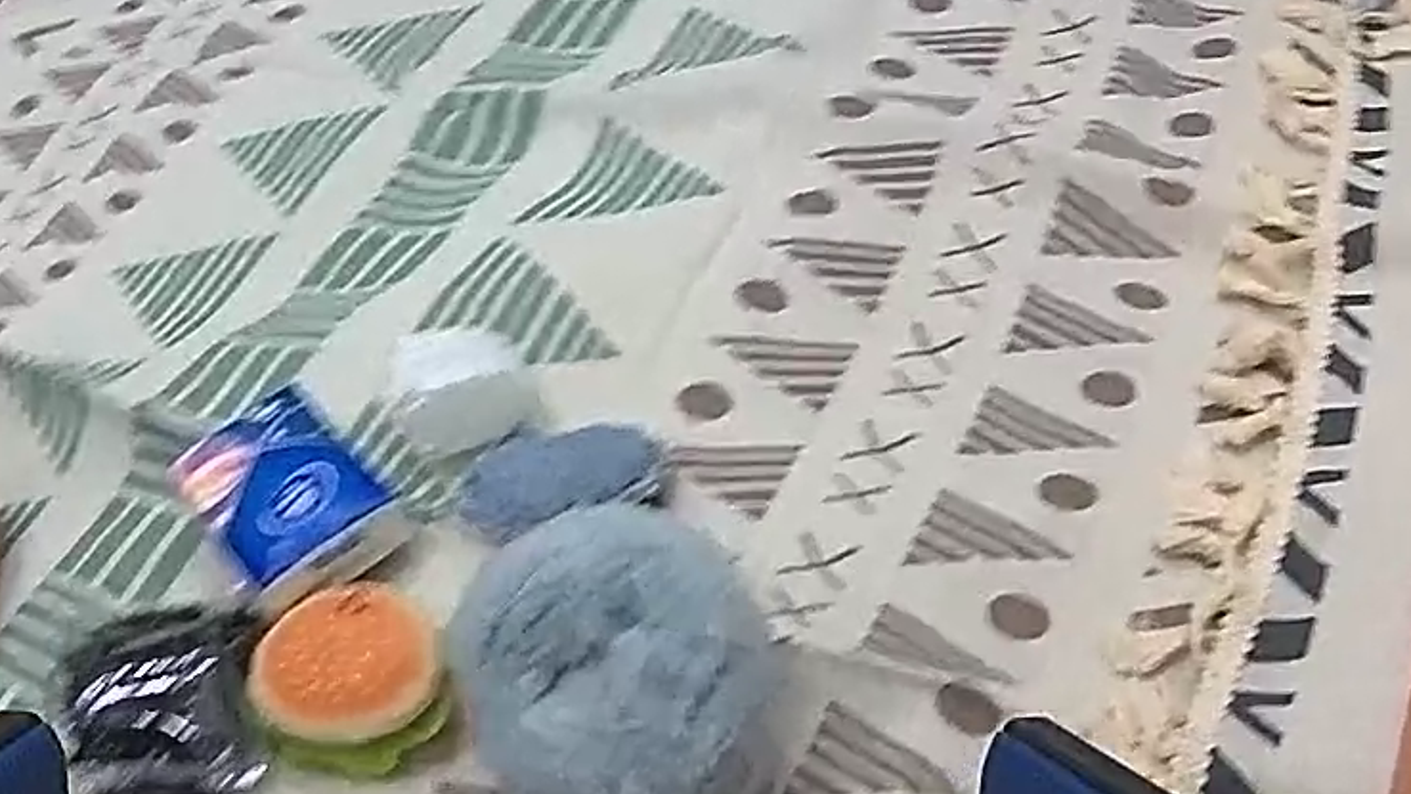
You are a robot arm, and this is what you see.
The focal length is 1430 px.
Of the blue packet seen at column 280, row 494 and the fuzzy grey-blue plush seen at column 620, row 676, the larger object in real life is the fuzzy grey-blue plush.
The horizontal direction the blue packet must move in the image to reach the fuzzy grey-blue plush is right.
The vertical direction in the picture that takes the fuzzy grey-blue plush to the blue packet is up.
